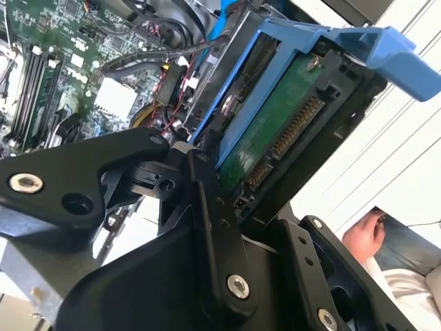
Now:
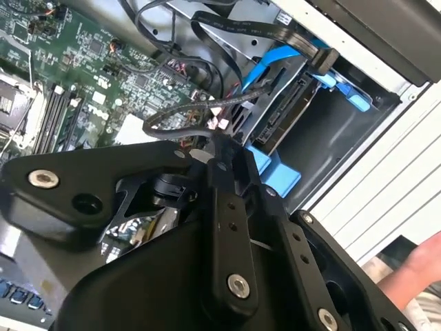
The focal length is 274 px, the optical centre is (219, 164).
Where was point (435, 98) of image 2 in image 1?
hidden
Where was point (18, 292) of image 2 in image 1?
hidden
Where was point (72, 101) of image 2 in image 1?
[50, 61]
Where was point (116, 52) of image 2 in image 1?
[91, 14]
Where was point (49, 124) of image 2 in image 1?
[30, 86]
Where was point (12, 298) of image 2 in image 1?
out of view
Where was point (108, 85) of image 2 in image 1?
[85, 47]
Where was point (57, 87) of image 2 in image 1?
[35, 47]
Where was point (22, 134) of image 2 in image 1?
[4, 96]
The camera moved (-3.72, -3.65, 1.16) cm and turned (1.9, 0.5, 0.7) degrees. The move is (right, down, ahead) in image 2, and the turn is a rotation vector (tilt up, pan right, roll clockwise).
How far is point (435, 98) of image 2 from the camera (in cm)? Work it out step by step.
Same point in image 1: hidden, so can't triangulate
Estimated depth ≈ 33.4 cm
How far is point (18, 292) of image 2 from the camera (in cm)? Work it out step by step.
Same point in image 1: hidden, so can't triangulate
Estimated depth ≈ 33.7 cm
